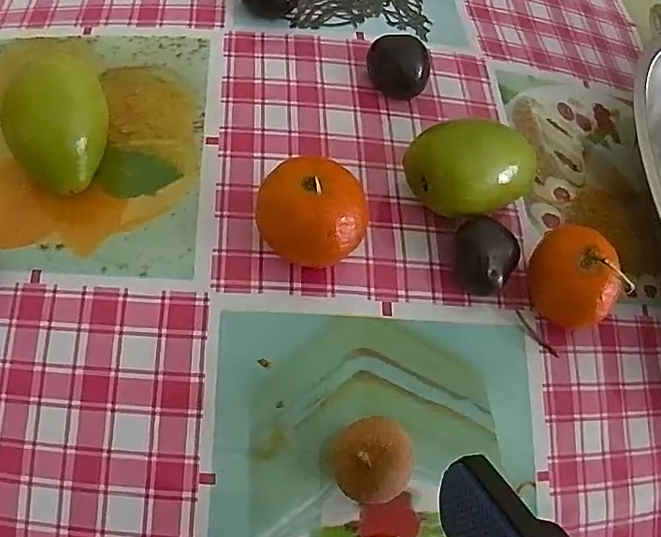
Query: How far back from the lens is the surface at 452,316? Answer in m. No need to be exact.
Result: The surface at 452,316 sits 0.21m from the camera.
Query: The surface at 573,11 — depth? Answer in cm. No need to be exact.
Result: Looking through the camera, the surface at 573,11 is about 30cm away.
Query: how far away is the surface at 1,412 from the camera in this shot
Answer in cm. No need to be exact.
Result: The camera sees the surface at 1,412 at a depth of 16cm.
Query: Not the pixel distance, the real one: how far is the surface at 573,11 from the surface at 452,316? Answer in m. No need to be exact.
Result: As the crow flies, the surface at 573,11 to the surface at 452,316 is 0.22m.
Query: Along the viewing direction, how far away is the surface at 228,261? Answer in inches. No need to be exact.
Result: In camera coordinates, the surface at 228,261 has a depth of 8in.
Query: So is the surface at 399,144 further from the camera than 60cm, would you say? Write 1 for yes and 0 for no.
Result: 0
